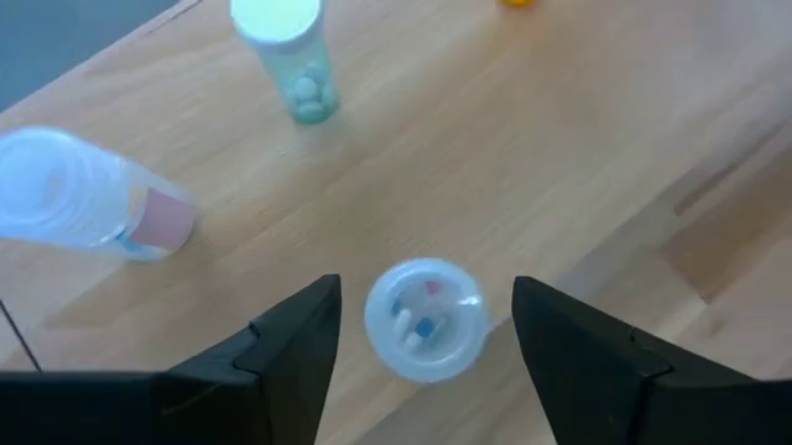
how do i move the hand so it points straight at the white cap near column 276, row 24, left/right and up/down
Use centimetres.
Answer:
4.5 to the left, 7.1 up
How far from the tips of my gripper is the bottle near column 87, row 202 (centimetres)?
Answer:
9.9
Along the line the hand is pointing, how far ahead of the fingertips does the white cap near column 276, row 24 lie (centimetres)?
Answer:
3.0
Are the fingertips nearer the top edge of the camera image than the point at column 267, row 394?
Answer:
yes
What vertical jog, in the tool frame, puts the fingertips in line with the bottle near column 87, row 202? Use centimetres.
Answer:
2.4 up
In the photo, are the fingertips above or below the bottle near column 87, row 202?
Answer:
below
